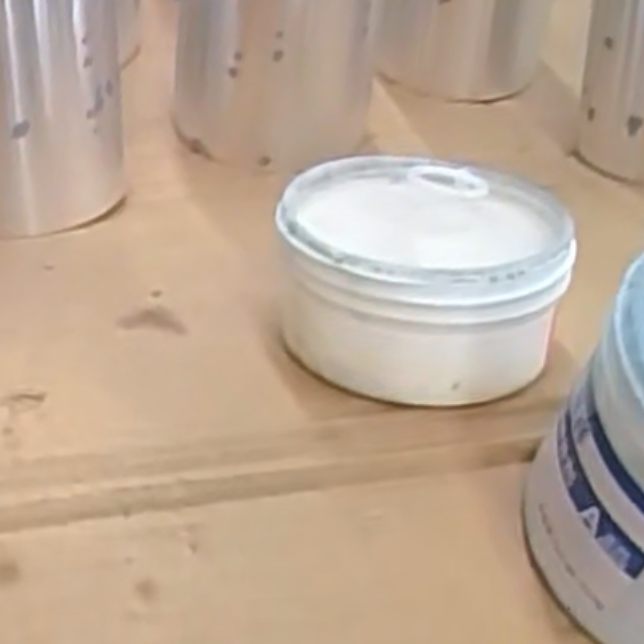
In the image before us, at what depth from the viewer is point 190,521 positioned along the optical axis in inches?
11.68

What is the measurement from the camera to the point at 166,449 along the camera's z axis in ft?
1.004

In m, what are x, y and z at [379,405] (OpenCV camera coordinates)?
(0.016, 0.023, 0.325)

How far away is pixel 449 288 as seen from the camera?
30.6 centimetres

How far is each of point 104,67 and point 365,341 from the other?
17.5 centimetres

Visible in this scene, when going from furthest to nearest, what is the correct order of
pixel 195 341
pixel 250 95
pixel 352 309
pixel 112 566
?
pixel 250 95, pixel 195 341, pixel 352 309, pixel 112 566

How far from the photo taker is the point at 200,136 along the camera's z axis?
20.34 inches

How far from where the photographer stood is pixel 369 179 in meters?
0.371

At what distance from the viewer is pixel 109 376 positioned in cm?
33.1

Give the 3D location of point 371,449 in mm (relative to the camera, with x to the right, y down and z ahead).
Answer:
(13, 34, 317)

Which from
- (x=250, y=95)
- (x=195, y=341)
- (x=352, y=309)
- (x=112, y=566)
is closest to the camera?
(x=112, y=566)

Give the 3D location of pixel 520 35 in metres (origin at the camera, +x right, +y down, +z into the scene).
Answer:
(0.097, -0.141, 0.573)

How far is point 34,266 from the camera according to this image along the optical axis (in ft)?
1.342

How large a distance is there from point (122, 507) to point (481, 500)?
96 mm

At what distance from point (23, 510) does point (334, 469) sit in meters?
0.082

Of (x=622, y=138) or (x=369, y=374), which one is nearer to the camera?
(x=369, y=374)

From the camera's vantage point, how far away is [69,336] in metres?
0.348

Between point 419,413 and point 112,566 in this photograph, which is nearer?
point 112,566

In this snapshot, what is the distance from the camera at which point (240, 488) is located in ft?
0.998

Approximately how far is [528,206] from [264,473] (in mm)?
120

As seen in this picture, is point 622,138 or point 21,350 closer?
point 21,350

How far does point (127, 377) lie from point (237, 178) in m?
0.192

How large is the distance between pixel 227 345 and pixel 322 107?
0.579 ft
